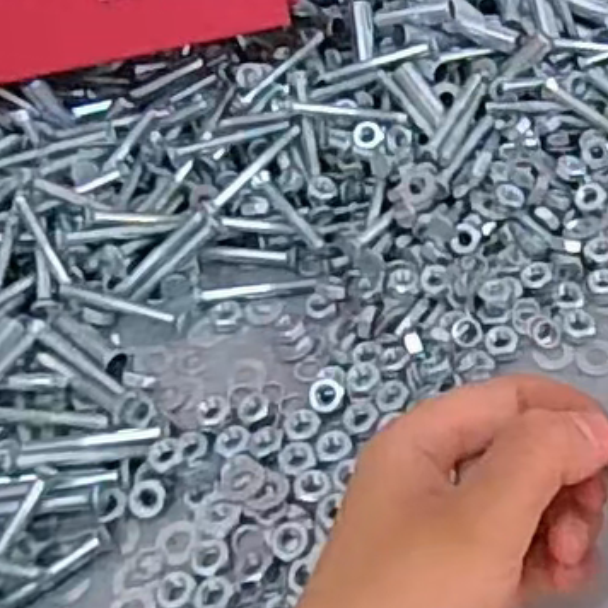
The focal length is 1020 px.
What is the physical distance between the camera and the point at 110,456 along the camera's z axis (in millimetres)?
407

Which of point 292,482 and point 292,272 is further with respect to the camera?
point 292,272

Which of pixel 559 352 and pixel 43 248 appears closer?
pixel 559 352

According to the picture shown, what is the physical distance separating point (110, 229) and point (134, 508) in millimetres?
126

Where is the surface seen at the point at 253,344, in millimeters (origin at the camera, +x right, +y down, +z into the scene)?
(-20, 15, 439)

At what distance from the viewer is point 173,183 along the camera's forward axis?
0.486 m

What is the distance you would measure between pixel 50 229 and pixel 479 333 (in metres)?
0.197

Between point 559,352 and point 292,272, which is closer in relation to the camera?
point 559,352

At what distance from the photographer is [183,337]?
44.9 centimetres

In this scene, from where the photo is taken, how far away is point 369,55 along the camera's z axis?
482mm

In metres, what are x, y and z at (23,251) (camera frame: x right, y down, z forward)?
(-0.121, -0.025, 0.476)

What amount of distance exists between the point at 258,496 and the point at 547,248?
15.1 centimetres

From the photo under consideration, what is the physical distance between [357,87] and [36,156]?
0.151 m

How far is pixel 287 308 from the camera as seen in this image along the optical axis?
0.444m

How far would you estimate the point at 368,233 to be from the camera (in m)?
0.443

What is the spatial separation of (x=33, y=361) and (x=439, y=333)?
6.52 inches

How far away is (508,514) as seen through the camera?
25.8cm

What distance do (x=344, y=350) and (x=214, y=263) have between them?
0.082 meters

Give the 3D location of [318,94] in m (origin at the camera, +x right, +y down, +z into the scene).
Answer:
(0.006, -0.099, 0.480)

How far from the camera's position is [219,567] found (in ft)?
1.233

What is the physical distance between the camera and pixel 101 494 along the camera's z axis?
401 millimetres
